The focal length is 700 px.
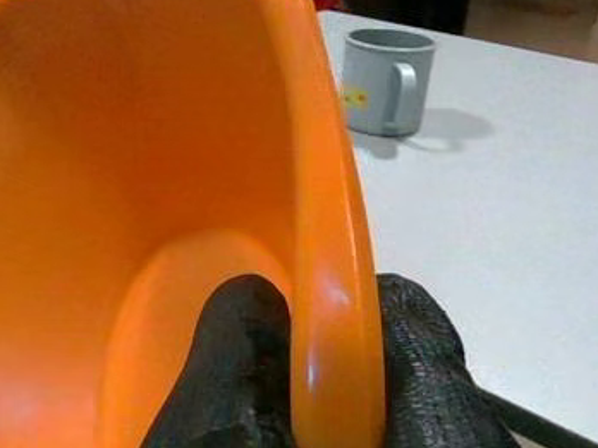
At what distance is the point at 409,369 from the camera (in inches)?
2.70

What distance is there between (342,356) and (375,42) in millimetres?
595

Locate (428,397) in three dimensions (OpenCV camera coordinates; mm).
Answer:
(12, 16, 65)

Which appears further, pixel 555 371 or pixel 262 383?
pixel 555 371

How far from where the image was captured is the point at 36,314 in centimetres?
17.5

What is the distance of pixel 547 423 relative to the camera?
1.002 feet

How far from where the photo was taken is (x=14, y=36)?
0.477 ft

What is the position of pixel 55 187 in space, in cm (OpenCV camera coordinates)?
(-5.9, -0.9, 16.8)

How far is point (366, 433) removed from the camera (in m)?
0.061

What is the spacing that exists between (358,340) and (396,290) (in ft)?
0.074

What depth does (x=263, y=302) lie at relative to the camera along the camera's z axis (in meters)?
0.079

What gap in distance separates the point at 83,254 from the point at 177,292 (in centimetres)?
3.0

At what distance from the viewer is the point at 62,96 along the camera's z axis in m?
0.154

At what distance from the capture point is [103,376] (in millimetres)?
174

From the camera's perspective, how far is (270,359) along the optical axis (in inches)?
2.74

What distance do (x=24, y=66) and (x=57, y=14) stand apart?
0.81 inches

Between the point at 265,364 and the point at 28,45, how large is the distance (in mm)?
107

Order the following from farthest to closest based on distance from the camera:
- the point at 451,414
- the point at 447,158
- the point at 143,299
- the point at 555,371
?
the point at 447,158 → the point at 555,371 → the point at 143,299 → the point at 451,414

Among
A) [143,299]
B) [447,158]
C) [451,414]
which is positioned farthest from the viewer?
[447,158]

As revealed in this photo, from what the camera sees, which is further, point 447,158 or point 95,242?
point 447,158

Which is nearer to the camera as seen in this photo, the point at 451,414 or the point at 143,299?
the point at 451,414

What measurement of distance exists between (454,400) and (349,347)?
0.012 meters

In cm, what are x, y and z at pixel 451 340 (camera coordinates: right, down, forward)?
(1.7, 1.3, 7.7)
